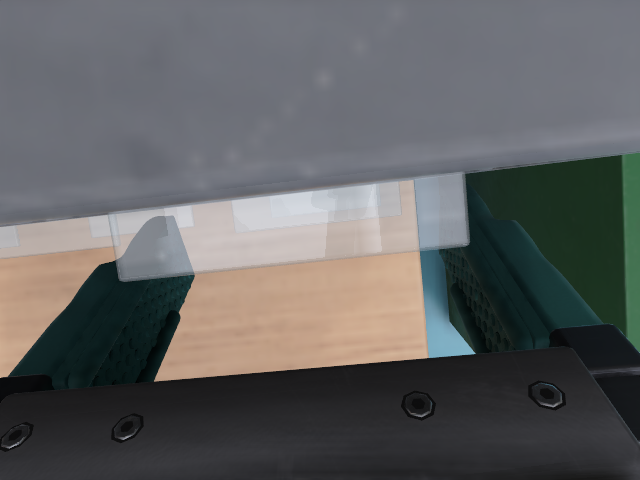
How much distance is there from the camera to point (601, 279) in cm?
36.2

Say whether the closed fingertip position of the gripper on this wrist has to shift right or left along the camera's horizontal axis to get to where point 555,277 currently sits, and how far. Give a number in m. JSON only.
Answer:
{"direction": "right", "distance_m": 0.057}

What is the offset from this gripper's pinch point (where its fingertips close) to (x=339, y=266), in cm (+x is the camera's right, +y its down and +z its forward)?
(2.0, 2.5, 18.9)

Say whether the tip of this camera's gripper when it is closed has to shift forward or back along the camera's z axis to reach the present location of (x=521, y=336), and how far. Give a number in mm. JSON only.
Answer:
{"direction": "back", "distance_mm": 72}

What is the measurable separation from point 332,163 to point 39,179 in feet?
0.089

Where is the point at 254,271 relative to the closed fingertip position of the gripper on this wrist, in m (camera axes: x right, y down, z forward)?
(-0.051, 0.029, 0.193)

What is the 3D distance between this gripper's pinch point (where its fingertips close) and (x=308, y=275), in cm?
19.4

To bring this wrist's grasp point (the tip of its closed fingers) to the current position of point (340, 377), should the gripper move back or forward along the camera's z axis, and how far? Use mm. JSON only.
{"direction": "back", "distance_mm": 89}

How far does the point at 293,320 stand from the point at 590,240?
10.90 inches

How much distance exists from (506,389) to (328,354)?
0.303 meters

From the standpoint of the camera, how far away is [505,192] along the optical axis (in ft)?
1.822

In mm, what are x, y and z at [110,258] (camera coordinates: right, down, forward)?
(-179, 16, 352)

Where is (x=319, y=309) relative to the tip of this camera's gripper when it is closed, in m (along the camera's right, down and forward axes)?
(0.004, 0.061, 0.194)

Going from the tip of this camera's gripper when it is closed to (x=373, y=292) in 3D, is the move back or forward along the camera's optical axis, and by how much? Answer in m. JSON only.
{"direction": "forward", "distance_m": 0.190}

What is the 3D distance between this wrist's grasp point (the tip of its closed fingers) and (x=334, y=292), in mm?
198

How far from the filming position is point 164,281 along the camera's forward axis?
13.6cm

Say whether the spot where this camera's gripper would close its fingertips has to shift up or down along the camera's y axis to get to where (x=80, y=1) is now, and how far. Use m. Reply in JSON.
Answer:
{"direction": "up", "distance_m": 0.018}

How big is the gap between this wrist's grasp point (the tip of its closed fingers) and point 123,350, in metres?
0.073

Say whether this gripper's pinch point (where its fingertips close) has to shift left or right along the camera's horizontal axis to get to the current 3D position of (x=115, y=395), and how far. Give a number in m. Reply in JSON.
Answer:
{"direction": "left", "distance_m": 0.030}

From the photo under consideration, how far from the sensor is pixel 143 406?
65 millimetres
